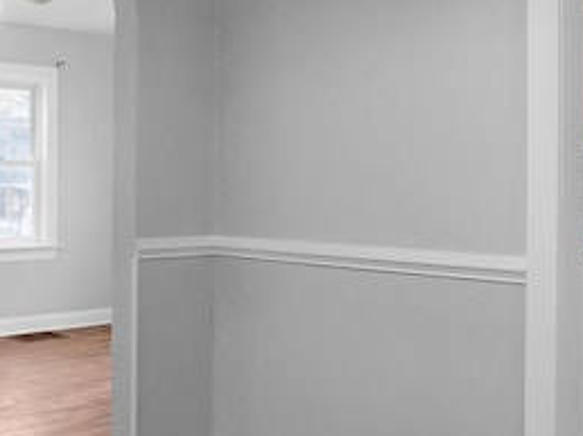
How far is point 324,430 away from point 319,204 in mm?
838

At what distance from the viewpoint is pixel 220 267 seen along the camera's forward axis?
3660 millimetres

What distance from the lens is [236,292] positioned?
3603 millimetres

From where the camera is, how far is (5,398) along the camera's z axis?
16.5 feet

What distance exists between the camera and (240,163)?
141 inches

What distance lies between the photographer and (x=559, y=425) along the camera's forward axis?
8.48ft

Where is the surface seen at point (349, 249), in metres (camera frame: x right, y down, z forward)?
(0.20, 0.11, 3.16)

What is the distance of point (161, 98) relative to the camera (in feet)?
11.4

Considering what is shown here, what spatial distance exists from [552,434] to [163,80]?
6.41 ft

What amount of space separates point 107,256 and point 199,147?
4.41 metres

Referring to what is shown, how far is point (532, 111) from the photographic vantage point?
260cm

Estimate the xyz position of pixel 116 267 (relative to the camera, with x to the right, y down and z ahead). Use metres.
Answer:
(-0.72, 0.20, 3.51)

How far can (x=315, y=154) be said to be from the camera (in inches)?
130

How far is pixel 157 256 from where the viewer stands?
3.48 metres

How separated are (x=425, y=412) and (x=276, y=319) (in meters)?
0.75

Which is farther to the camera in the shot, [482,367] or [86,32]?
[86,32]

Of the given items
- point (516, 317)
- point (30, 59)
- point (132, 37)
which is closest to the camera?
point (516, 317)

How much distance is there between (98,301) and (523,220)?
18.7 feet

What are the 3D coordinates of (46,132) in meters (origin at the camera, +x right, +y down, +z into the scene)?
(-2.11, -0.74, 7.34)

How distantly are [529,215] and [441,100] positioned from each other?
50 cm

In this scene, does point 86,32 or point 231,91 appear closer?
point 231,91

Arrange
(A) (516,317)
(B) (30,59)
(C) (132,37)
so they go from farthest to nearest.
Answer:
(B) (30,59) → (C) (132,37) → (A) (516,317)
